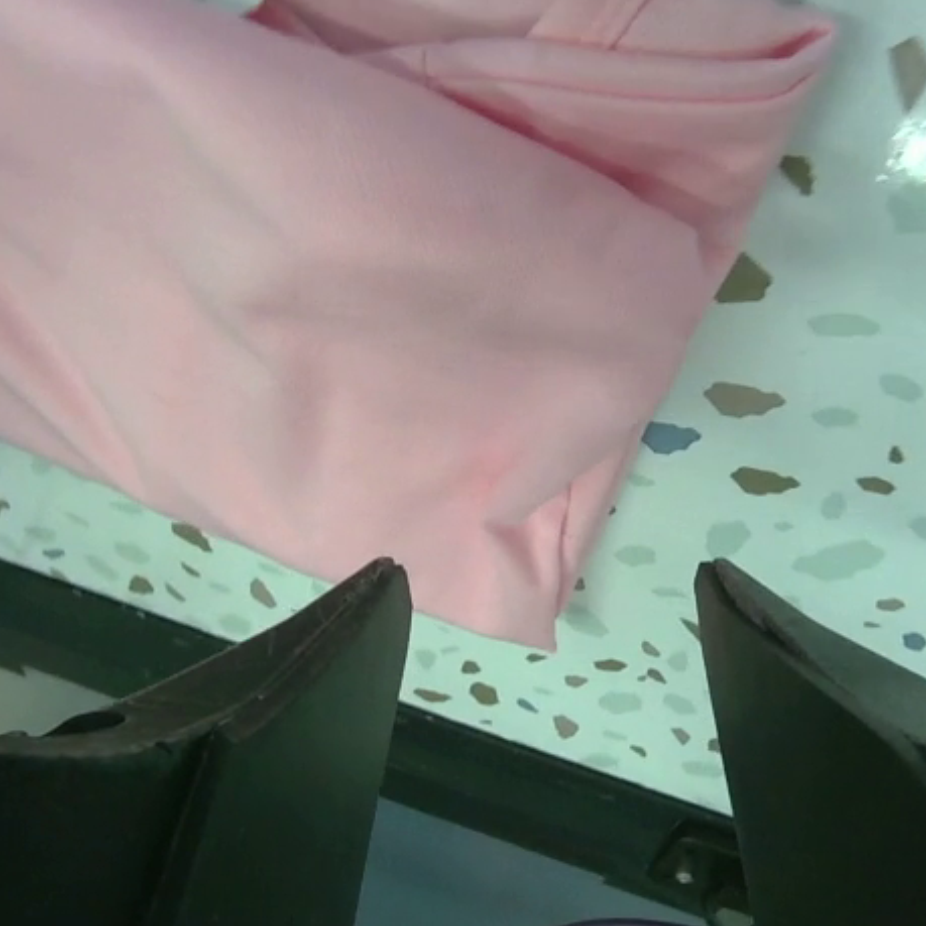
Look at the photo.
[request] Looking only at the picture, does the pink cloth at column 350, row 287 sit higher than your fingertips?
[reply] yes
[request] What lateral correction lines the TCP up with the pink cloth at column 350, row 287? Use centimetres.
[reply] left 4.3
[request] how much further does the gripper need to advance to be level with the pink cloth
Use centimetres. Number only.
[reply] 5.8
